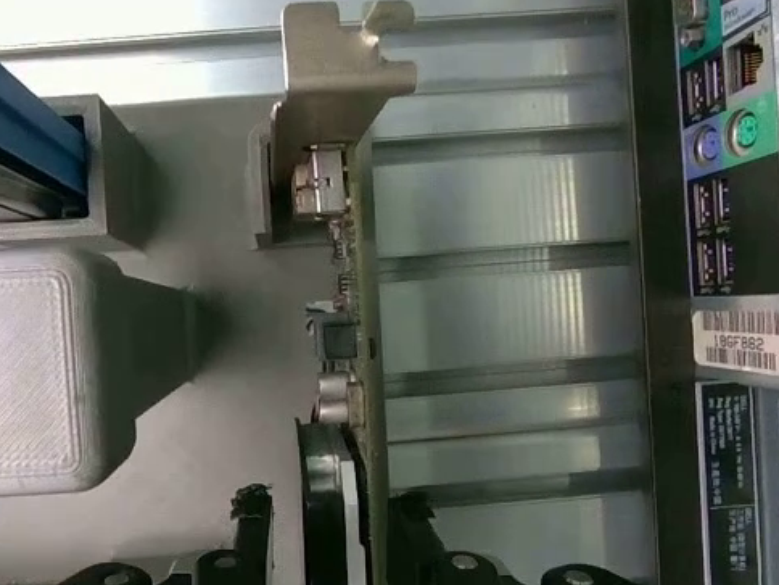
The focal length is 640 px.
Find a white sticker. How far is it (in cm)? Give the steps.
Location: (742, 340)
Opposite edges: (740, 310), (740, 369)
Size in the image = 369 − 310 = 59 px
Actual size ≈ 1.7 cm
Depth = focal length × actual size / size in the image = 640 × 1.7 / 59 = 18.4 cm
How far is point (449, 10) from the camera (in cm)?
21.4
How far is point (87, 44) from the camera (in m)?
0.214
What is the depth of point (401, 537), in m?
0.133
